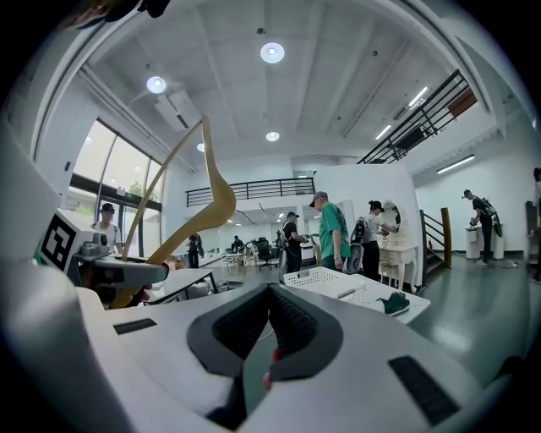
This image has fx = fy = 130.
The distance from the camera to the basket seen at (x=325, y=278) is 2.2 feet.
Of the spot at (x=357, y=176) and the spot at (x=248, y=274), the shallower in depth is the spot at (x=357, y=176).
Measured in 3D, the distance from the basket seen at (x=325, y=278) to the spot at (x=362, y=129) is 25.7 feet.
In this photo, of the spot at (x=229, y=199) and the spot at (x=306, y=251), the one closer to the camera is the spot at (x=229, y=199).
